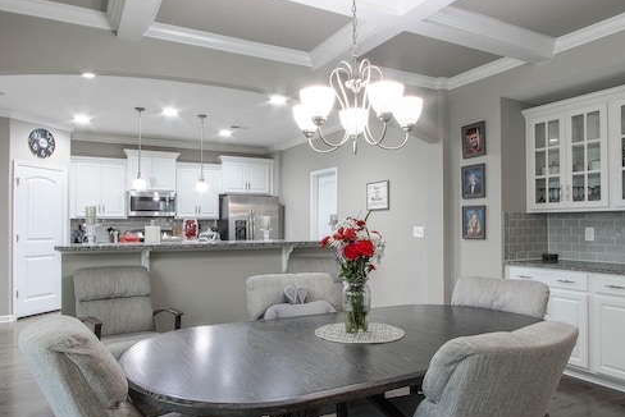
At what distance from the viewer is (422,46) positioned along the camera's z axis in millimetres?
3648

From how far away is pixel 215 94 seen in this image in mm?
5085

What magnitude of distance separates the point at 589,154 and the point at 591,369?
1.69 meters

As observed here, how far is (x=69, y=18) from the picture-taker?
3071 mm

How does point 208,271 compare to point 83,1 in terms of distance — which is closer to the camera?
point 83,1

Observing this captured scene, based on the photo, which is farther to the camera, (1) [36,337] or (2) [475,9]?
(2) [475,9]

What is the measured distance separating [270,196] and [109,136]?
271cm

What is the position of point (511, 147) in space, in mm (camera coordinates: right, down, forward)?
(1783, -543, 4150)

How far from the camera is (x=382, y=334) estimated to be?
209 centimetres

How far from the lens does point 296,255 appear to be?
173 inches

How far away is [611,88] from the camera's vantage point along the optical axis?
3.58 meters

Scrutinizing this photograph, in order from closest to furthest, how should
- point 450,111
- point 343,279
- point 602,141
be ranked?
point 343,279 → point 602,141 → point 450,111

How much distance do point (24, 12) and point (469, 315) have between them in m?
3.23

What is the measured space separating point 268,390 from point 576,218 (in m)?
3.72

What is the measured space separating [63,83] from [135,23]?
7.29 feet

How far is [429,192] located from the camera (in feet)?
15.5

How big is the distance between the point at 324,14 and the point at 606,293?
2808 millimetres

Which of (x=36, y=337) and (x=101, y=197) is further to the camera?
(x=101, y=197)

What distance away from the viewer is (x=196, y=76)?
3.51 m

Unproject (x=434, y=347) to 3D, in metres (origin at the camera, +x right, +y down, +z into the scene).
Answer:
(0.50, 0.57, 1.91)

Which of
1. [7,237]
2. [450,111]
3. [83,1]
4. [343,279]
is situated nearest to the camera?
[343,279]

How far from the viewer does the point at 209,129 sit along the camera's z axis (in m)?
6.91

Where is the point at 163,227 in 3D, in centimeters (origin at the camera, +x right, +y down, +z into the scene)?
(-249, 31, 788)
